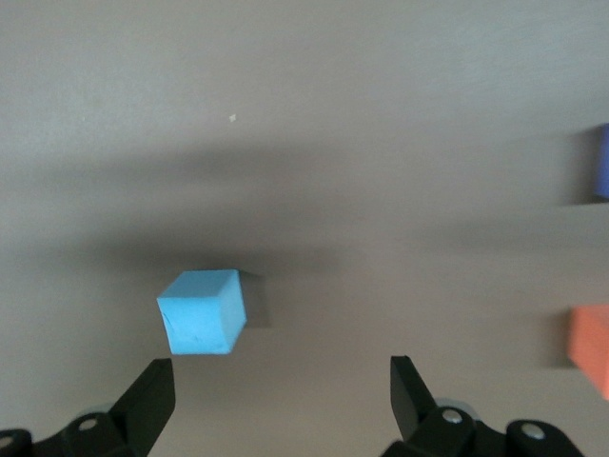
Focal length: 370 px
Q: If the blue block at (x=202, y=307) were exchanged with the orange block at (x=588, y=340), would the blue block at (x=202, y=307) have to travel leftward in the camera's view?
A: no
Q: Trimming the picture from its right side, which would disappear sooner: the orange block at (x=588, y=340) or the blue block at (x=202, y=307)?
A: the orange block
